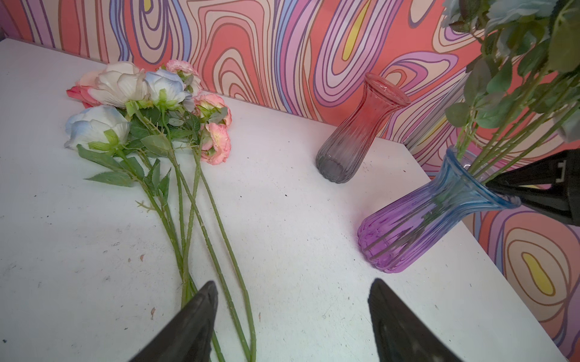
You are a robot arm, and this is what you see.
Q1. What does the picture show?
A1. A white table holds a bunch of flowers and a reddish glass vase, while a black gripper at the right holds a tilted blue and purple vase with flowers in it.

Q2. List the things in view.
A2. Flowers, two vases, white table, patterned backdrop, grippers

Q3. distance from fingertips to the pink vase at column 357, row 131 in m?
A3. Approximately 0.379 m.

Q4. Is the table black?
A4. No, the table is white.

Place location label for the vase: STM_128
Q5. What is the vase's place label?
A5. STM_128

